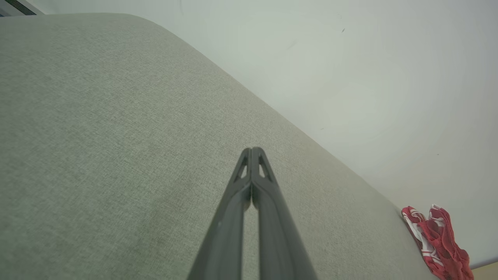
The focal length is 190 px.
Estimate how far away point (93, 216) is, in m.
0.136
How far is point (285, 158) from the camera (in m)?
0.330
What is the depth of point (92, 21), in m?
0.282
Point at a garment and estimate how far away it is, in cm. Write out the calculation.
Location: (438, 243)
Edges: (421, 252), (454, 236)
Span in pixels = sqrt((454 - 421)**2 + (252 - 236)**2) = 37 px
Real span ~ 8.5 cm
Distance from the camera = focal length * real span / span in pixels = 190 * 8.5 / 37 = 43.6 cm
